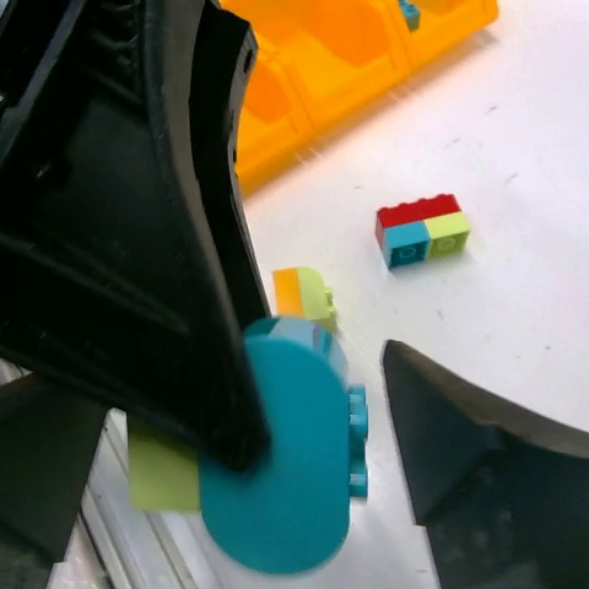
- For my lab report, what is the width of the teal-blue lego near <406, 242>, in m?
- 0.036m
